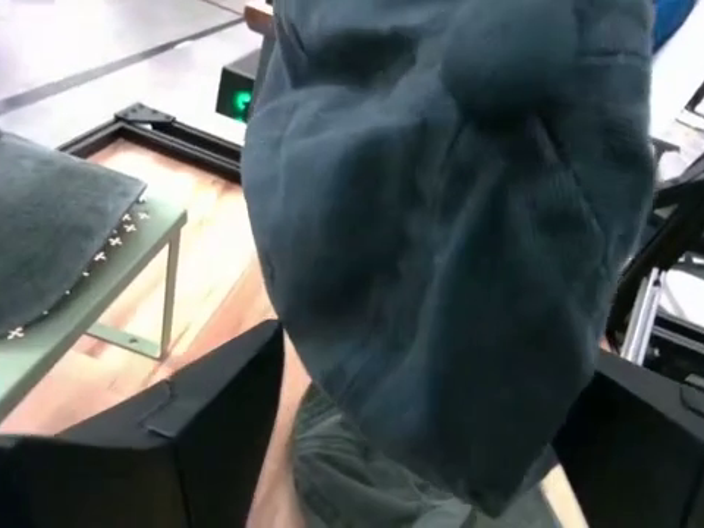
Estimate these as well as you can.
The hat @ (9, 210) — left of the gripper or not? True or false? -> true
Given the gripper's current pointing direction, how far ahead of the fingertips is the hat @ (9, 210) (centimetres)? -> 14.8 cm
